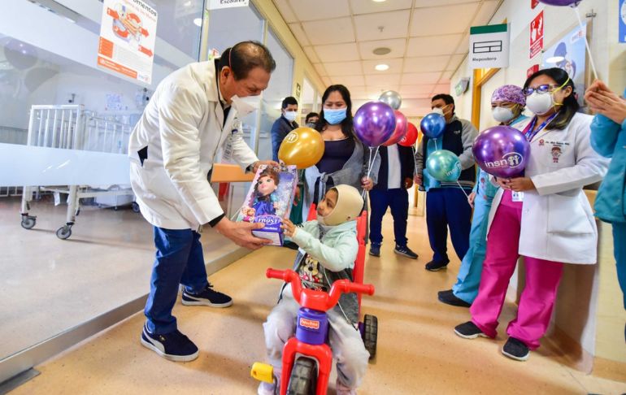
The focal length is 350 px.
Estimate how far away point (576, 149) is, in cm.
161.8
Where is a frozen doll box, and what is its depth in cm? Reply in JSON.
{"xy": [270, 201], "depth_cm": 142.1}
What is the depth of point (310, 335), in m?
1.218
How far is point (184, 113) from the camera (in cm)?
139.0
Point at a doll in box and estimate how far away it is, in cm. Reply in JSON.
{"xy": [263, 196], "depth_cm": 143.7}
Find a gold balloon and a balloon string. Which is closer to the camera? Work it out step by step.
Gold balloon: at (302, 148), depth: about 189.7 cm
Balloon string: at (586, 42), depth: about 141.8 cm
Comparison: 141.8 < 189.7
Closer: balloon string
